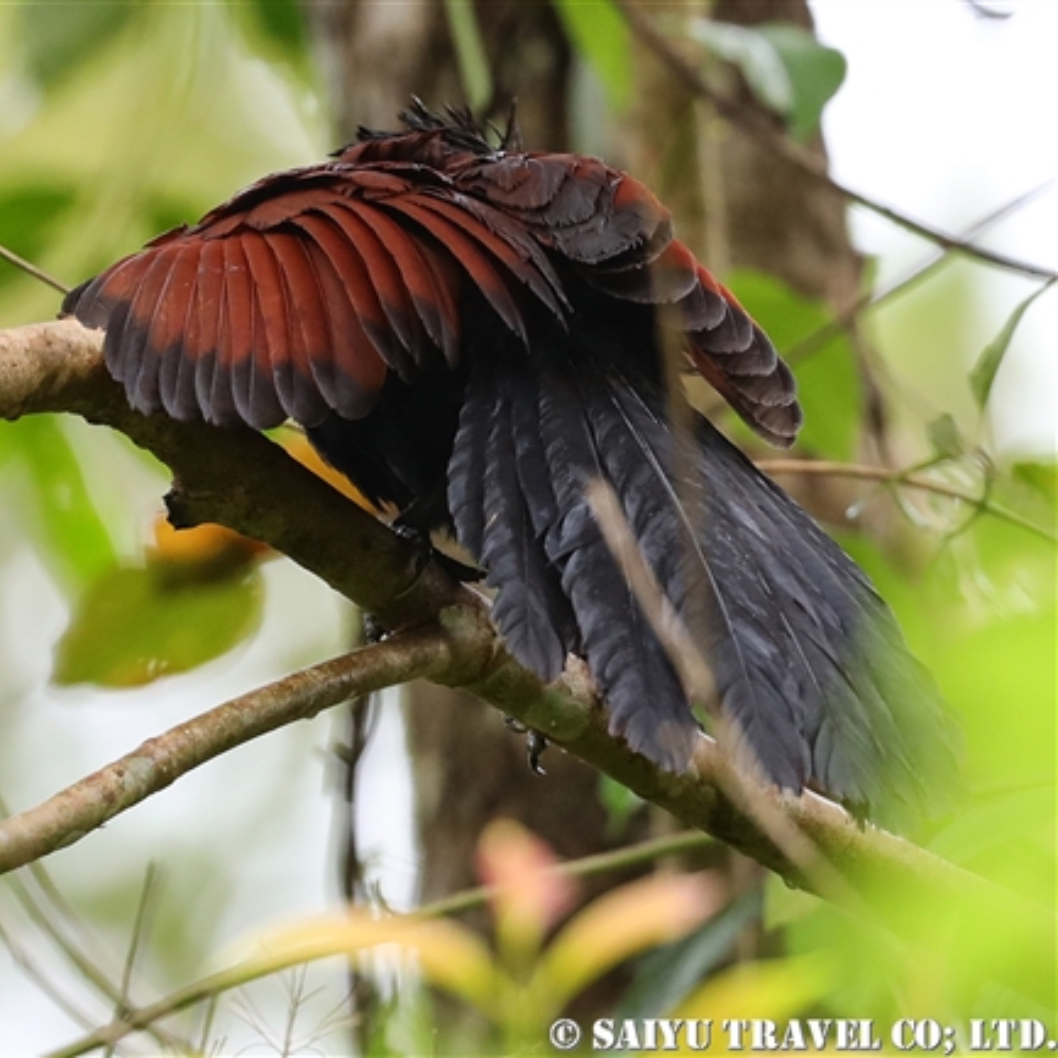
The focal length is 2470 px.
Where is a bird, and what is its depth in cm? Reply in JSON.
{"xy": [526, 416], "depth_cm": 107.7}
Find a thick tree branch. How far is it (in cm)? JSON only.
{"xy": [1, 839], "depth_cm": 84.5}
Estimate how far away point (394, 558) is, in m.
1.070
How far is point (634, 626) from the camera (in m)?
0.959
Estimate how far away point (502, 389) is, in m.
1.099
